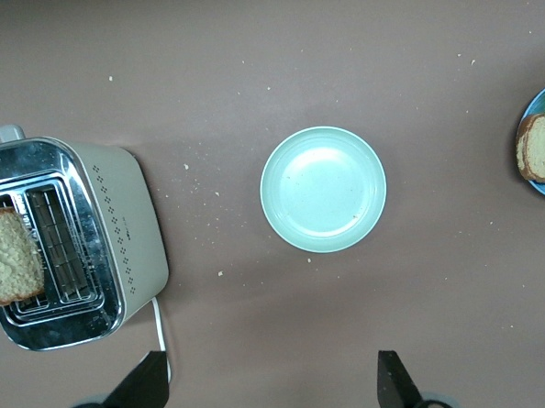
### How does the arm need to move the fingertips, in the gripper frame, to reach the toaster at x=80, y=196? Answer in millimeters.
236 millimeters to the left, 72 millimeters up and 243 millimeters forward

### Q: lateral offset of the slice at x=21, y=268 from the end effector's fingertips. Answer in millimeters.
307 millimeters to the left

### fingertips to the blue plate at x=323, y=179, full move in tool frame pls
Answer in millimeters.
53 millimeters to the right, 98 millimeters up and 419 millimeters forward

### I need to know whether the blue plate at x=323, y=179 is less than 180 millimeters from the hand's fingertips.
no

